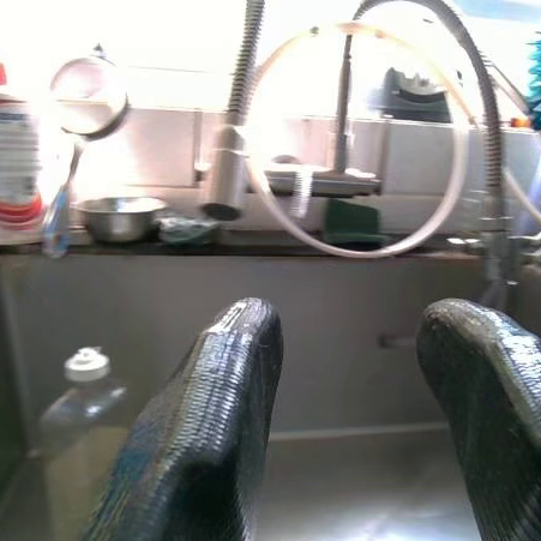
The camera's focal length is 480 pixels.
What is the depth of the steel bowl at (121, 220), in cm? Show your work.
Physical size ≈ 6.5 cm
Opposite edges: (83, 220), (156, 220)
Apparent size = 156 - 83 = 73 px
Distance from the camera = focal length × physical size / apparent size = 480 × 6.5 / 73 = 42.7 cm
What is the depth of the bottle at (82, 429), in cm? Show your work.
Physical size ≈ 12.6 cm
Opposite edges: (49, 508), (110, 364)
Apparent size = √((110 - 49)² + (508 - 364)²) = 156 px
Distance from the camera = focal length × physical size / apparent size = 480 × 12.6 / 156 = 38.8 cm
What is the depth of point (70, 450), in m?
0.375
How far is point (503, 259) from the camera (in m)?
0.402
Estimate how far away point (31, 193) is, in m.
0.426
